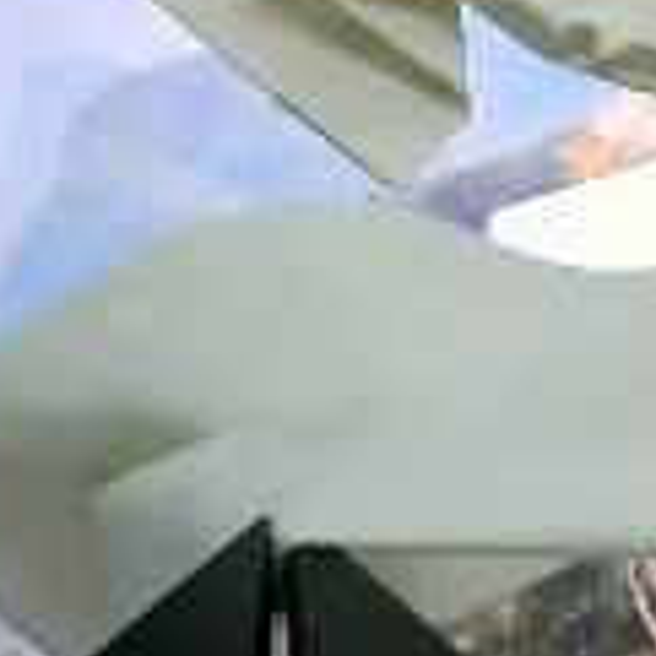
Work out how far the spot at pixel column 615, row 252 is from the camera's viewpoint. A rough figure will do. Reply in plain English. Depth: 22 in.
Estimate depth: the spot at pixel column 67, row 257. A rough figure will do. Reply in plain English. Depth: 23 in.
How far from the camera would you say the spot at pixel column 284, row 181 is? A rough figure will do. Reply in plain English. Its depth is about 22 in.
